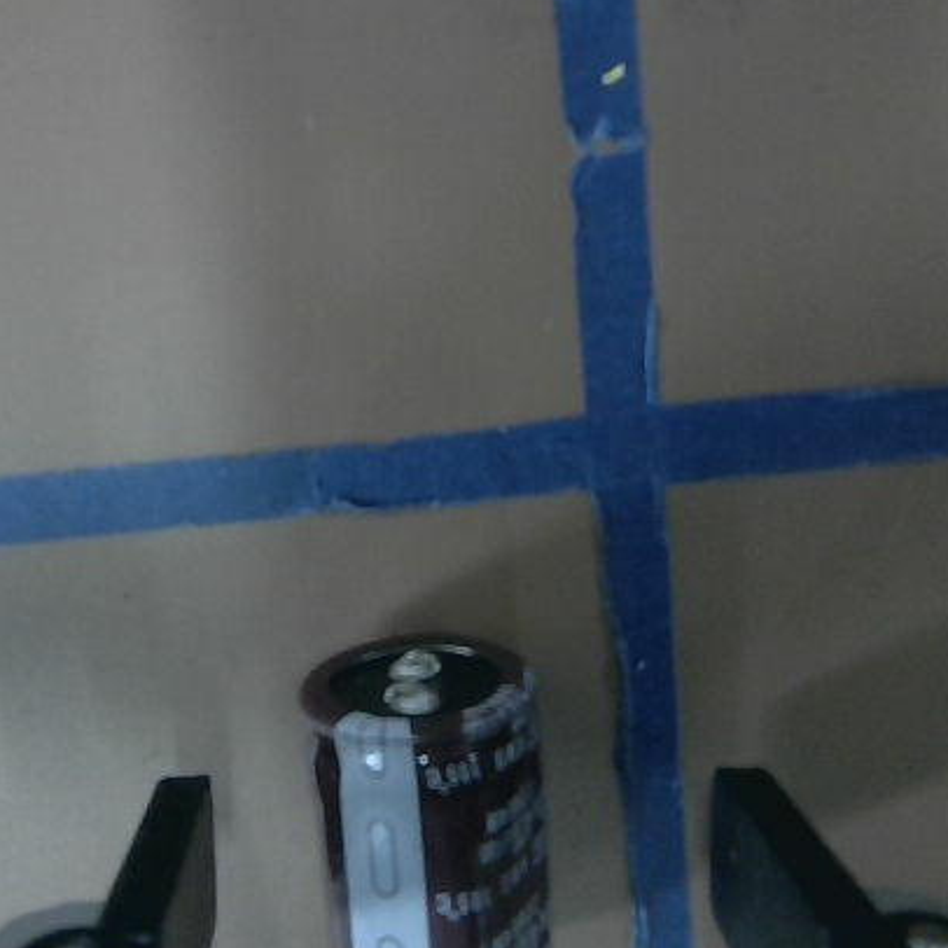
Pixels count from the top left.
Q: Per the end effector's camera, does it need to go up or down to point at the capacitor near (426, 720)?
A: up
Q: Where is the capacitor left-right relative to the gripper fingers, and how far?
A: left by 0.006 metres
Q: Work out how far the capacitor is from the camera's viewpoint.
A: 0.127 metres
